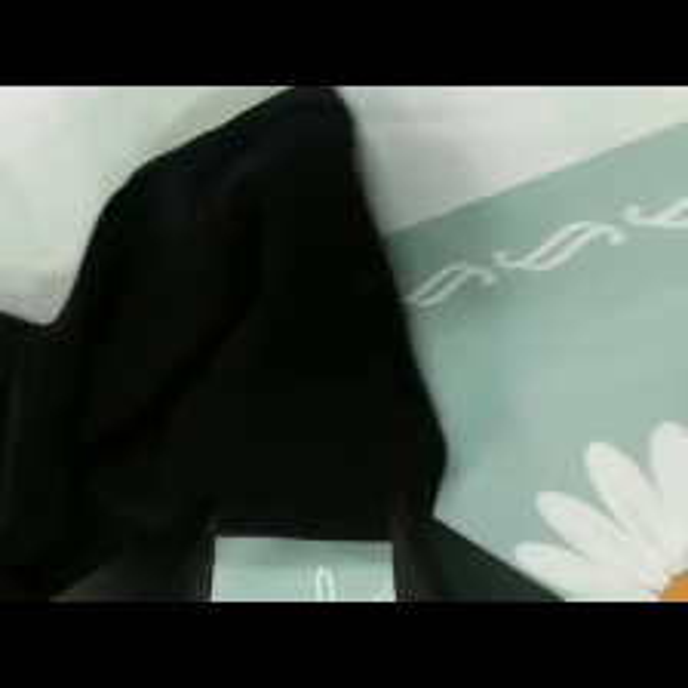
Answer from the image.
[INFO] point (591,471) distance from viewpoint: 21.6cm
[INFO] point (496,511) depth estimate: 23.6cm
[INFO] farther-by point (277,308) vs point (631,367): 3.9cm
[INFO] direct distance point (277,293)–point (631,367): 11.1cm
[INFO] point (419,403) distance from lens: 23.6cm
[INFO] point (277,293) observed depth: 23.8cm
